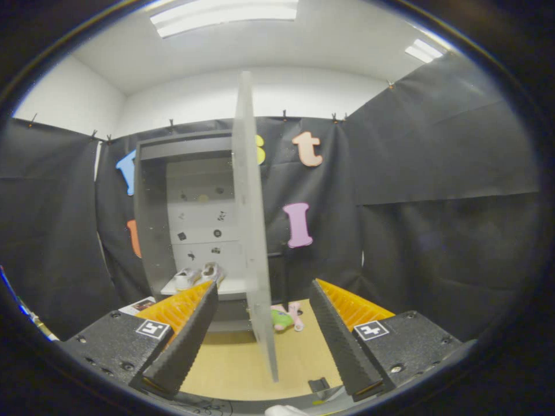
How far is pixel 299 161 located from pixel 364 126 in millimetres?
633

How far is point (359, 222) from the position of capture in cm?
142.0

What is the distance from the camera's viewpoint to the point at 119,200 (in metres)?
1.02

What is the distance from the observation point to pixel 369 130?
1208mm

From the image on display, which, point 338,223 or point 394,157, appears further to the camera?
point 338,223

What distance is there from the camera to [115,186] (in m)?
1.02

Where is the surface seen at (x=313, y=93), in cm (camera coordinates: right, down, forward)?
(39.4, -134.0, 157.2)

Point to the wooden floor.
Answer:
(233, 364)

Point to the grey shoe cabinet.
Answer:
[158,219]

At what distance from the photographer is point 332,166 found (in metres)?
1.47

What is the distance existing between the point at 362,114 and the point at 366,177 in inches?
23.25

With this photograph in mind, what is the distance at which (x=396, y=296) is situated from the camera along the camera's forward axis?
982 mm

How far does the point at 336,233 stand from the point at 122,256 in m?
1.58

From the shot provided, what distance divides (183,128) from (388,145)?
1.55m

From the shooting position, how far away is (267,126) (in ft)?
4.68

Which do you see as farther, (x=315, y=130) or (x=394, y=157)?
(x=315, y=130)

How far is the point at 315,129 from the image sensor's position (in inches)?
58.50

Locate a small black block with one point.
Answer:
(317, 384)

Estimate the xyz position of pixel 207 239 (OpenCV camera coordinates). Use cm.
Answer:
(-30.6, 15.9, 78.5)
